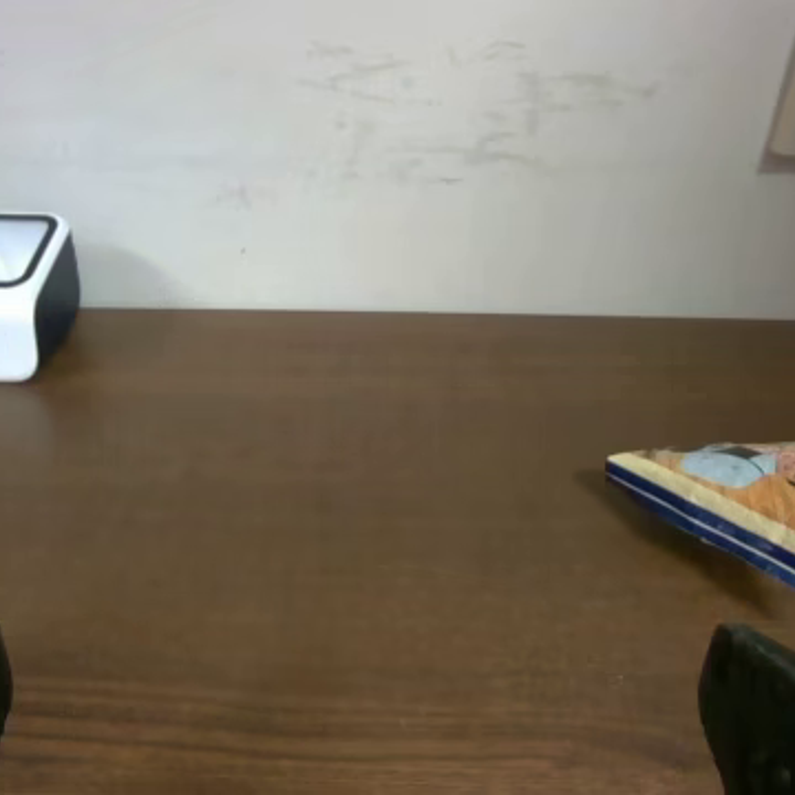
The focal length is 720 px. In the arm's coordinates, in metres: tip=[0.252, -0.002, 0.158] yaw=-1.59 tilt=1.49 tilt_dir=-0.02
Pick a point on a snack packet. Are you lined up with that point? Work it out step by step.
Snack packet: pixel (791, 504)
Where the gripper would land if it went straight down: below the image
Gap right in the image ≈ 0.191 m
Gap up in the image ≈ 0.183 m
Image right, in the arm's axes = (cos(yaw), sin(yaw)) = (cos(-1.59), sin(-1.59)) = (-0.019, -1.000)
Image up, in the arm's axes = (-sin(yaw), cos(yaw)) = (1.000, -0.019)
Move = gap right · image right + gap up · image up = 0.191 · (-0.019, -1.000) + 0.183 · (1.000, -0.019) = (0.179, -0.194) m
Target = tip + move = (0.252, -0.002) + (0.179, -0.194) = (0.431, -0.196) m
Length of the move = √(0.179² + (-0.194)²) = 0.264 m
Lined up (within 0.02 m)? 0.264 ≥ 0.02, so no
